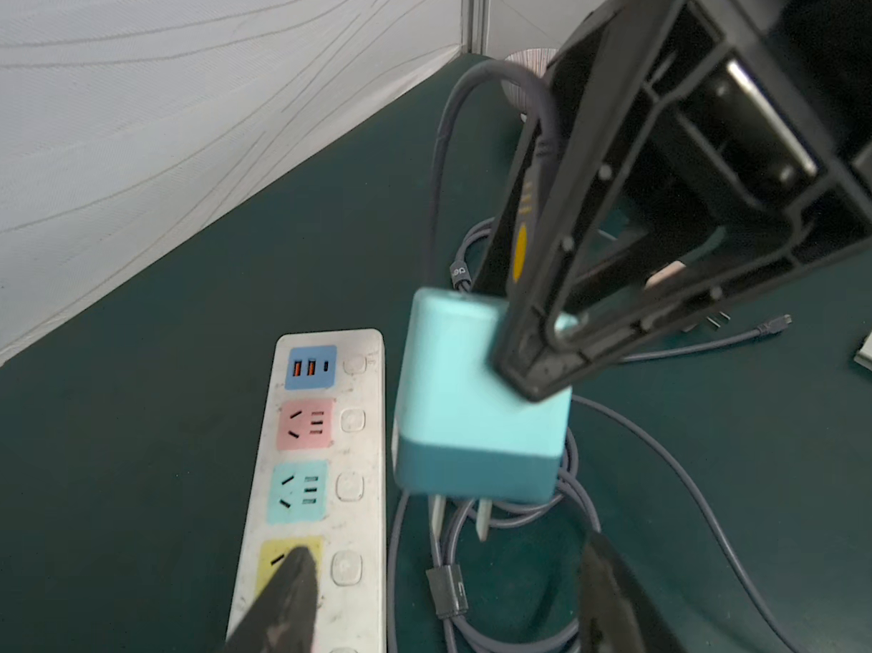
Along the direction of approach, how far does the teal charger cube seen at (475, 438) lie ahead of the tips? 17 millimeters forward.
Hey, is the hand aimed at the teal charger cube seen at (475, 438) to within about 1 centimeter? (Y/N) N
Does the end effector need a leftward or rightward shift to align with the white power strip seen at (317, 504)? Pretty sure it's left.
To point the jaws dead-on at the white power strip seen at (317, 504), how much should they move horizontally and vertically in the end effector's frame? The in-plane displacement from the gripper axis to the white power strip seen at (317, 504) amounts to 64 millimeters left and 136 millimeters down.
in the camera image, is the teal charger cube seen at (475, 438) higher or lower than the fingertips In the camera image, the teal charger cube seen at (475, 438) appears higher than the fingertips.
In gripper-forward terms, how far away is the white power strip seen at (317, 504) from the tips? The white power strip seen at (317, 504) is 138 millimeters ahead.
